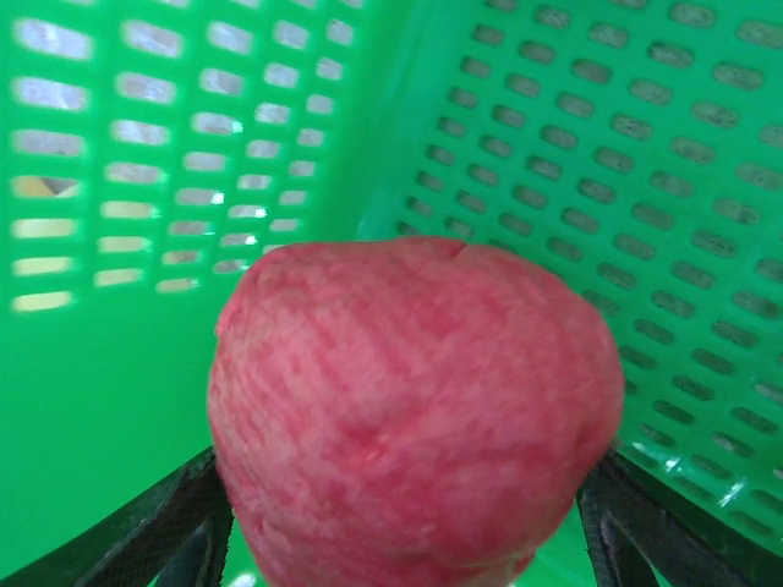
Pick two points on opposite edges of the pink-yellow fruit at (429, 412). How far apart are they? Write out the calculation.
Physical span ~ 7.3 cm
Opposite edges: (209, 412), (620, 412)
Span in the image = 620 - 209 = 411 px
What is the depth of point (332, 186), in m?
0.116
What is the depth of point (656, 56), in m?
0.087
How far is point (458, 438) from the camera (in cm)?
7.1
